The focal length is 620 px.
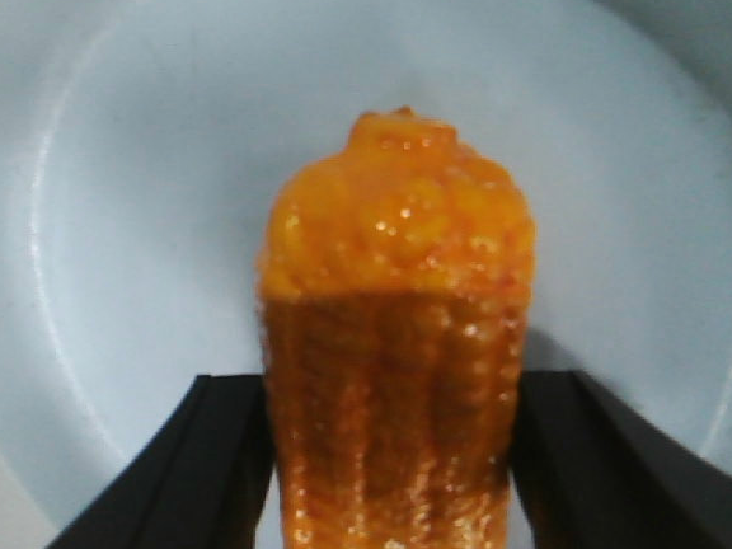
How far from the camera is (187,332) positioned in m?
0.145

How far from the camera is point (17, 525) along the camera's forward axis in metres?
0.186

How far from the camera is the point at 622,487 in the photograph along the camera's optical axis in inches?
3.35

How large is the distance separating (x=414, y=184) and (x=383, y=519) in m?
0.053

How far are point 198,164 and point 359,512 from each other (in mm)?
74

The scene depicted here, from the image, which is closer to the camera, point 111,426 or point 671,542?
point 671,542

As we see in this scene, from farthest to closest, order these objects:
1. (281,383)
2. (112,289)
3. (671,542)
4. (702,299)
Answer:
(112,289) > (702,299) > (281,383) > (671,542)

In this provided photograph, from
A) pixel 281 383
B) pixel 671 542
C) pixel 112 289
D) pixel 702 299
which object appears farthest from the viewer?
pixel 112 289

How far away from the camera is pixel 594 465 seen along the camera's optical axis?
89 millimetres

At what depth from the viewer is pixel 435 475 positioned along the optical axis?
0.322 ft

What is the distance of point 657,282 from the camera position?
0.117 m

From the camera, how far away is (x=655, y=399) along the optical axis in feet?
0.412

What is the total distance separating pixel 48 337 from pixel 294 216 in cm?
9.6

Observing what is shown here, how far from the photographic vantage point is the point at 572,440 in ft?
0.308

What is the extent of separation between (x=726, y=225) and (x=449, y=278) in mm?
59

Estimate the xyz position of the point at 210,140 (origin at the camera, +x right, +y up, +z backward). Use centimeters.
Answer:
(-3.1, 2.7, -12.5)

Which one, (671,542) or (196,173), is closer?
(671,542)

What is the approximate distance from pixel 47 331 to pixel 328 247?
0.099 meters

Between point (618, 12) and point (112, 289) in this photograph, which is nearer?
point (618, 12)

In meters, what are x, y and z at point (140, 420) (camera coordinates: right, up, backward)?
(-0.056, -0.036, -0.158)

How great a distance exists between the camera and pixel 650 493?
0.080 m

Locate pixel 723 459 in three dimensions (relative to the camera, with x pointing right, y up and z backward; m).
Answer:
(0.071, -0.037, -0.126)
